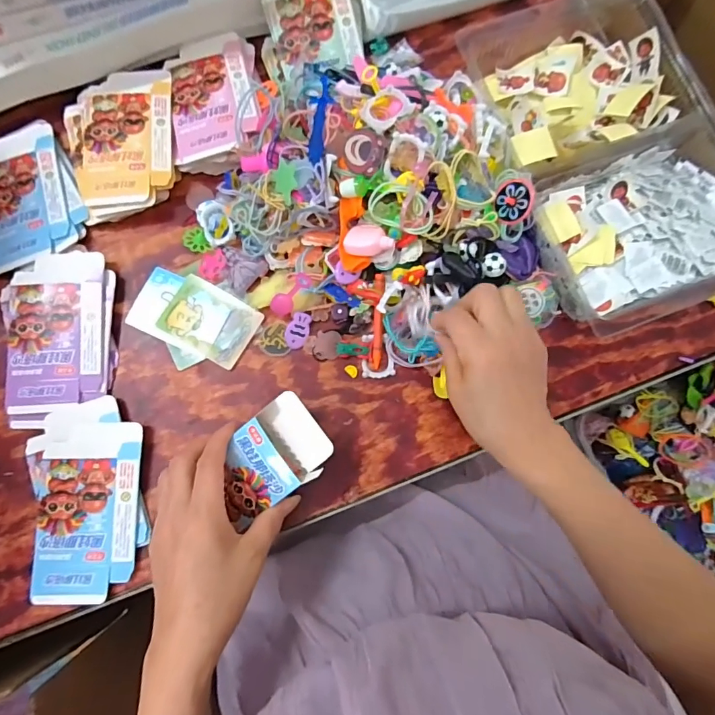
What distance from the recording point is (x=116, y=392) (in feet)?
1.336

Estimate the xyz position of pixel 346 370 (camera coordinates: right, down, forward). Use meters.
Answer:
(-0.010, 0.012, 0.415)

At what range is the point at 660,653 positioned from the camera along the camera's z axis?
0.316 metres

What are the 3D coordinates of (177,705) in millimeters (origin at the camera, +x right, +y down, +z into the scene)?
(-114, 220, 281)

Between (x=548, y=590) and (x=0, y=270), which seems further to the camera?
(x=0, y=270)

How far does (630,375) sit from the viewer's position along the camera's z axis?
42.3cm

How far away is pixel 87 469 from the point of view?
38.1 centimetres

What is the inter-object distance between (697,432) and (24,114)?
2.890ft

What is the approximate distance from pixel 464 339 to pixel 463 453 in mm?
129

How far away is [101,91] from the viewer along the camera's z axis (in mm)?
435

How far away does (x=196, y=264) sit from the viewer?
42.9 centimetres

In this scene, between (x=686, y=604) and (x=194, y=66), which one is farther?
(x=194, y=66)

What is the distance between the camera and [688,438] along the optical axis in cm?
57.5

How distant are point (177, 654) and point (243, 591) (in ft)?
0.167

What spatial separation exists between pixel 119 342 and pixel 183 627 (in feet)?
0.840

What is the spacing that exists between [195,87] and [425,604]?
1.718 feet

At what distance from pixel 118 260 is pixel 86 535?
10.07 inches

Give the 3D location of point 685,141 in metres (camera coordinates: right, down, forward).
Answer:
(0.328, -0.217, 0.431)

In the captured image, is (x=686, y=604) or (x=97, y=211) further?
(x=97, y=211)

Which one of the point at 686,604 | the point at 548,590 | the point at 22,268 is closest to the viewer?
the point at 686,604

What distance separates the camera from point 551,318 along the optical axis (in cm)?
42.5

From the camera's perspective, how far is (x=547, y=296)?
402 mm

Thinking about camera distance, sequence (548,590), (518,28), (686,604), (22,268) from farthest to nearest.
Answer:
(518,28)
(22,268)
(548,590)
(686,604)
